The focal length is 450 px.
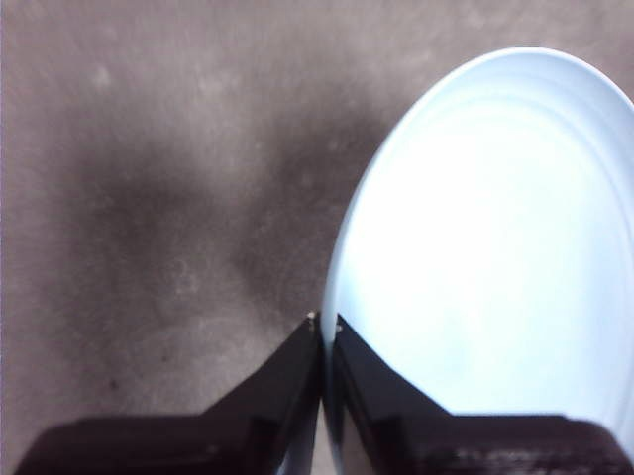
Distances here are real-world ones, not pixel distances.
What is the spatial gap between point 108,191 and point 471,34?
0.34 meters

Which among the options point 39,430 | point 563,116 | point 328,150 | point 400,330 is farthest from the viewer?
point 328,150

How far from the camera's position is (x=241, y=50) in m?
0.35

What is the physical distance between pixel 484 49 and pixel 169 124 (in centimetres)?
29.2

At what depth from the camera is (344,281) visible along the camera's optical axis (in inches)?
5.74

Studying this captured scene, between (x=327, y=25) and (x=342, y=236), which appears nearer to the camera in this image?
(x=342, y=236)

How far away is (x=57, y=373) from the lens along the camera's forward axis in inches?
9.80

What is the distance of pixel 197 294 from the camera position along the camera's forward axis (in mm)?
281

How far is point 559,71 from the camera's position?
0.581ft

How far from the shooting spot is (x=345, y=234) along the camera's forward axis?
0.12 meters

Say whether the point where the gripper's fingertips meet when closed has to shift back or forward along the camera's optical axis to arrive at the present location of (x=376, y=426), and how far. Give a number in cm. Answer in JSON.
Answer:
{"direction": "back", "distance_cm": 6.5}

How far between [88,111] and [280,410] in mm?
290

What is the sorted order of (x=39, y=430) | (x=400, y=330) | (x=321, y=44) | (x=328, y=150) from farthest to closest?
(x=321, y=44) > (x=328, y=150) > (x=39, y=430) > (x=400, y=330)

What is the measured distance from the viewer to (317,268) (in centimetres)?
30.5

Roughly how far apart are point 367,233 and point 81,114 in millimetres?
242

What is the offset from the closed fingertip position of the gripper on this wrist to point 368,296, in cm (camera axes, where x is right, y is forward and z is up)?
(1.5, 2.0, 0.7)

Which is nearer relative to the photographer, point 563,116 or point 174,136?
point 563,116

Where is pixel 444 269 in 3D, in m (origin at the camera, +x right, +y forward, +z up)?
(0.047, 0.175, -0.012)

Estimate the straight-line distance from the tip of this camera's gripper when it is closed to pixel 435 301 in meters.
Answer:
0.06

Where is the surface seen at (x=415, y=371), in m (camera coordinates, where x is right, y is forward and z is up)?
(0.033, 0.166, -0.049)

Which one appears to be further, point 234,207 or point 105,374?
point 234,207

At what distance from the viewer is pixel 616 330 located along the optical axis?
22.0 cm

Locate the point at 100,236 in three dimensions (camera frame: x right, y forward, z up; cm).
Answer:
(-13.8, 27.7, 0.1)

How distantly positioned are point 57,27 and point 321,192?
0.22 m

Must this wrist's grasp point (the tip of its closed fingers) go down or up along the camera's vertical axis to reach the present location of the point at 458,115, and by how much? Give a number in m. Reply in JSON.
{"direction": "up", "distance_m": 0.074}

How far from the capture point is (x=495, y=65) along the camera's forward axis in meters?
0.17

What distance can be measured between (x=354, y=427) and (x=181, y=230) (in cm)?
23.1
